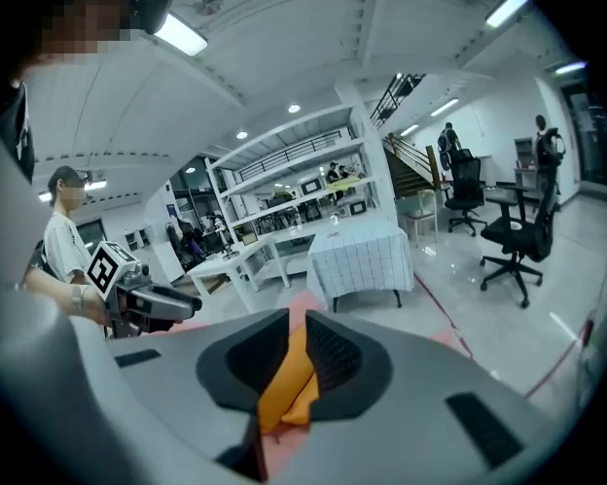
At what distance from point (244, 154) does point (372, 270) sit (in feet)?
6.253

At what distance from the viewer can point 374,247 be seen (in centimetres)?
82.3

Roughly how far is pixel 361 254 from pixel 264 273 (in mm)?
1602

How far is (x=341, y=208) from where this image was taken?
173.2cm

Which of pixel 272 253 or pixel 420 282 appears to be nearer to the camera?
pixel 420 282

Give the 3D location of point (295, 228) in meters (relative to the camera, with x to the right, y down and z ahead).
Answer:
(-0.118, -0.193, 2.056)

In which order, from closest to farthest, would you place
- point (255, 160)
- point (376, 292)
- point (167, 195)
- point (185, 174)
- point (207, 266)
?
1. point (207, 266)
2. point (376, 292)
3. point (255, 160)
4. point (167, 195)
5. point (185, 174)

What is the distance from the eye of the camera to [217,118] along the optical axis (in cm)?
167.8

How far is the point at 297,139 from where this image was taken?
1.721 meters

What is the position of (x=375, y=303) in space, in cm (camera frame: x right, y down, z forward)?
(62.3, 52.6, 114.1)

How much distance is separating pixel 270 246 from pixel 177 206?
13.299 feet

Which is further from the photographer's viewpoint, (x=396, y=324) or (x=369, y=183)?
(x=369, y=183)

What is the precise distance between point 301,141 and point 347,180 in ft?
3.332

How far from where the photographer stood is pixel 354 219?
1545 mm

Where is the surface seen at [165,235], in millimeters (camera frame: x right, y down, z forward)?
(-3704, -170, 3045)

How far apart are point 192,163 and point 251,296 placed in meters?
5.504

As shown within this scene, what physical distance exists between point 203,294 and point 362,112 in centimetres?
243.2

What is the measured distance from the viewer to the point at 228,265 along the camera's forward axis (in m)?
0.950

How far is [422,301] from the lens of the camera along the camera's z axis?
951mm

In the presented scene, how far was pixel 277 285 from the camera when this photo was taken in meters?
1.955

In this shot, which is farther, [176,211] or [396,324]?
[176,211]

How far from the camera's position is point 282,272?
1.758m

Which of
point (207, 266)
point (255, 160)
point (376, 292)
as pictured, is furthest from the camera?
point (255, 160)
